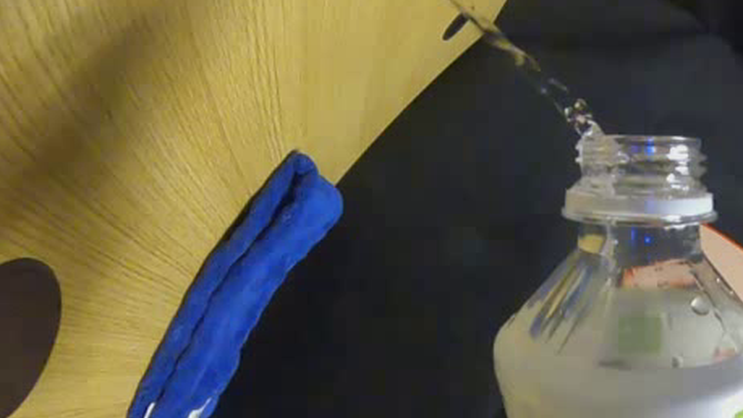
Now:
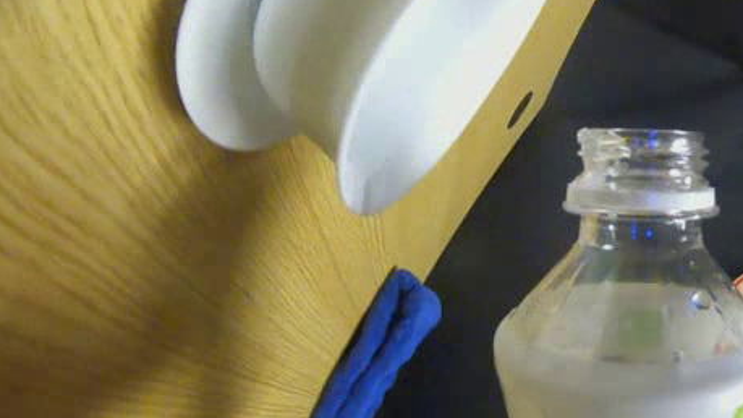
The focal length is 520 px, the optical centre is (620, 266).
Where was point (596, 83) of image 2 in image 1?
[546, 19]
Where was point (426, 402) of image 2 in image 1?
[317, 312]
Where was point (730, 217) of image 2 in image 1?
hidden
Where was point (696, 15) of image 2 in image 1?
out of view
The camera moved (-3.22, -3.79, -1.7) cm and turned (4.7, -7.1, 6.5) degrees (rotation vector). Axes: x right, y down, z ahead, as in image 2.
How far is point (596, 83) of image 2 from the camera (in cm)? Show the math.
Same point in image 1: (546, 19)
Lens distortion: too large to triangulate
Depth ≈ 76.4 cm
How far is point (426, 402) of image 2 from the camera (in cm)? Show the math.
Same point in image 1: (317, 312)
Lens distortion: too large to triangulate
Depth ≈ 48.6 cm
